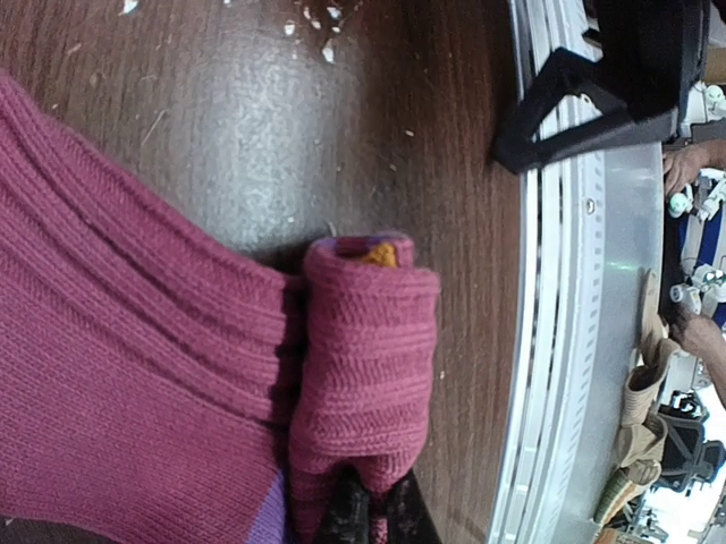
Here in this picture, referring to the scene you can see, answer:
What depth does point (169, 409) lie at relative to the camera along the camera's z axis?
0.07 metres

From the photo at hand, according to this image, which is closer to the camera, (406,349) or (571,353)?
(406,349)

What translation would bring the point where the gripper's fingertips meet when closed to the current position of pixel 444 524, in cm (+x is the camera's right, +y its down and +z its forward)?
(3.3, 6.1, 6.1)

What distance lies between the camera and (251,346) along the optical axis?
0.08m

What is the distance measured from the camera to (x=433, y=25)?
11.6 centimetres

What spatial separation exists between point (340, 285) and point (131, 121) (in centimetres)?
5.5

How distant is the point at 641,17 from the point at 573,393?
22.9 centimetres

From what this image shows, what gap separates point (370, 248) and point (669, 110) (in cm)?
13.9

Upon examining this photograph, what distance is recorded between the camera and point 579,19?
0.21 metres

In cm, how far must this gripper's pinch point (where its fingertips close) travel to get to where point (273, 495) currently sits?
2.8

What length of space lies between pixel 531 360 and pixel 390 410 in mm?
135

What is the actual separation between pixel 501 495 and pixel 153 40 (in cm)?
25.0

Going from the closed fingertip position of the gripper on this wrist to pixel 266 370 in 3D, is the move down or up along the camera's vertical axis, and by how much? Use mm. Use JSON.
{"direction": "up", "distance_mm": 34}

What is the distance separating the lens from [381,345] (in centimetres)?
7.6

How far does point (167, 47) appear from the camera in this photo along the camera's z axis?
0.208ft

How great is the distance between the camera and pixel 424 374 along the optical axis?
8.4cm

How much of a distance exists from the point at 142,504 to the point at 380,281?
2.79 inches

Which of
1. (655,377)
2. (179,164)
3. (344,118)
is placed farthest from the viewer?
(655,377)

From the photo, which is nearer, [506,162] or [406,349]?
[406,349]

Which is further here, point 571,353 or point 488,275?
point 571,353

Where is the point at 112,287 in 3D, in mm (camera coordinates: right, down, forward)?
(-47, 1, 59)

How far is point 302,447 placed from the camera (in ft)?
0.26

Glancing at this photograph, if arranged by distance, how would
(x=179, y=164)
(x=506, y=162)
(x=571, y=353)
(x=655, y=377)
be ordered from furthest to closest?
1. (x=655, y=377)
2. (x=571, y=353)
3. (x=506, y=162)
4. (x=179, y=164)

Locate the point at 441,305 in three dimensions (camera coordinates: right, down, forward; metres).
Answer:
(0.024, 0.008, 0.131)

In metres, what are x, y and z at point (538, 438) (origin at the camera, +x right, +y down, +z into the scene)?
(0.103, 0.097, 0.210)

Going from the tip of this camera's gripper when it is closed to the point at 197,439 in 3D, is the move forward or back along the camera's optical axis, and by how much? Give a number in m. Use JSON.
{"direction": "back", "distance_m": 0.021}

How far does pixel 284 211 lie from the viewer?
0.09 metres
